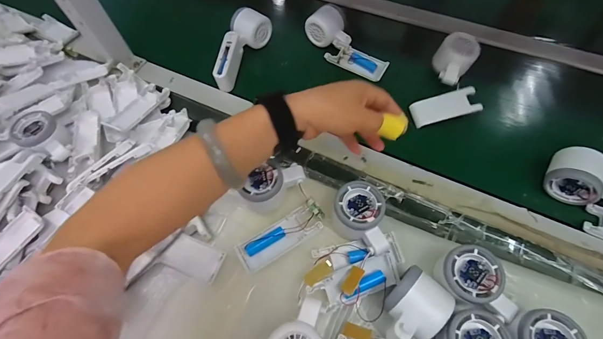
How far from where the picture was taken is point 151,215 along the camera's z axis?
26.6cm

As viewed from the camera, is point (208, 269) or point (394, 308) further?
point (208, 269)

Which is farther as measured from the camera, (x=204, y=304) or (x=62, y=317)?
(x=204, y=304)

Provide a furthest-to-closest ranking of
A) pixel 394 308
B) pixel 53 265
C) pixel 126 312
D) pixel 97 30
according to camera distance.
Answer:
pixel 97 30
pixel 126 312
pixel 394 308
pixel 53 265

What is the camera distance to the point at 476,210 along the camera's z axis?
411 mm

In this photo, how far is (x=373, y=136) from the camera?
1.278ft

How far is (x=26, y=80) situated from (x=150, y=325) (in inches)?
18.65

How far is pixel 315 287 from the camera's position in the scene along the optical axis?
1.136ft

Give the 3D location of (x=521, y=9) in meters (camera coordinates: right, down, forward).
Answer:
(0.475, -0.345, 0.677)

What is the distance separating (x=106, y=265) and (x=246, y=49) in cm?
44.9

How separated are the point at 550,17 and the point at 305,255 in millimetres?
856

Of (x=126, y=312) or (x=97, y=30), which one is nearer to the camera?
(x=126, y=312)

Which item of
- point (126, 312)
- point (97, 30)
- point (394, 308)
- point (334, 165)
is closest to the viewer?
point (394, 308)

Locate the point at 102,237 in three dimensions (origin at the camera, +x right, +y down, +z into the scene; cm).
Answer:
(-15.2, 5.2, 24.6)

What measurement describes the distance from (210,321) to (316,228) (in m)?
0.160

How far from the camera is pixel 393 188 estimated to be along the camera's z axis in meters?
0.434

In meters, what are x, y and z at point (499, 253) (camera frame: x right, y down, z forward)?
(0.242, 0.103, 0.389)

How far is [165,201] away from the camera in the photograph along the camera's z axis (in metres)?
0.270

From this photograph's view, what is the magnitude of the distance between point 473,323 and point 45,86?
69.6 cm

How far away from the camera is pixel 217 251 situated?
38.1 cm

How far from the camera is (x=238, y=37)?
21.69 inches

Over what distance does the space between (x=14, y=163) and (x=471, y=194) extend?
61.3 cm

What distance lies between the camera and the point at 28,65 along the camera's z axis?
54.5cm
